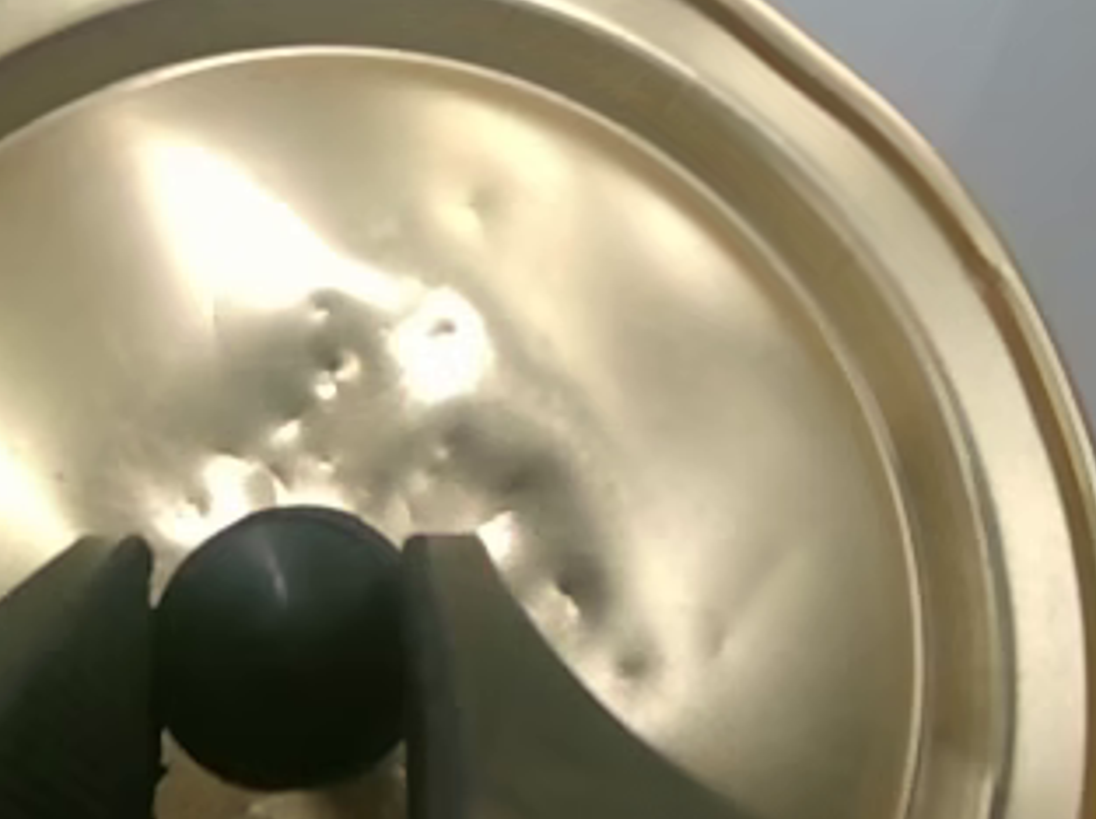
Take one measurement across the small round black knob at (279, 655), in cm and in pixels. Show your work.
True size: about 2.5 cm
Opposite edges: (270, 513), (288, 788)
Size in pixels = sqrt((288 - 270)^2 + (788 - 513)^2) = 276 px
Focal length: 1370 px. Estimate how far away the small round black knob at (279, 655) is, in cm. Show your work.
Depth = focal length * true size / size in pixels = 1370 * 2.5 / 276 = 12.4 cm
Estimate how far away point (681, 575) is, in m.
0.149
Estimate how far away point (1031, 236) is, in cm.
54.8
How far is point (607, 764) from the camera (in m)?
0.077
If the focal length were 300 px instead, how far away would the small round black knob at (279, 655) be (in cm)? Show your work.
Depth = focal length * true size / size in pixels = 300 * 2.5 / 276 = 2.7 cm
